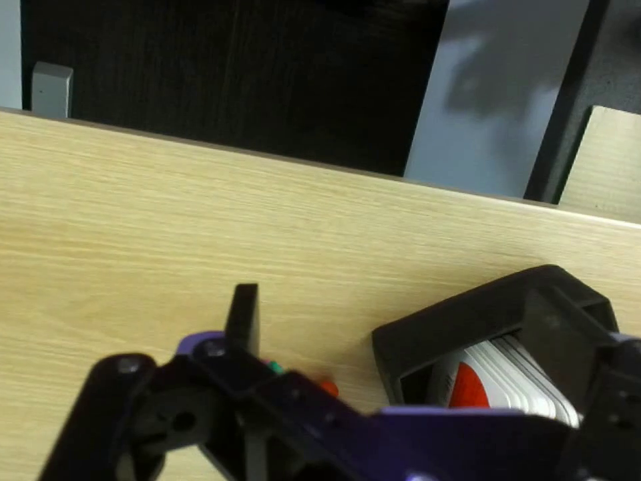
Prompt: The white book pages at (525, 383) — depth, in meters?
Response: 0.346 meters

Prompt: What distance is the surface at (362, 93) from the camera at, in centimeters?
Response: 115.1 centimeters

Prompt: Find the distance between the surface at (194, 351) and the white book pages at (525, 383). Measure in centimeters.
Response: 29.8 centimeters

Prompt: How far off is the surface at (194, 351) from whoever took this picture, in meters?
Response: 0.114 meters

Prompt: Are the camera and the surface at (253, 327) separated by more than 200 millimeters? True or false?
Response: false

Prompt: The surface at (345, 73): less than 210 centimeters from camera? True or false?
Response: true

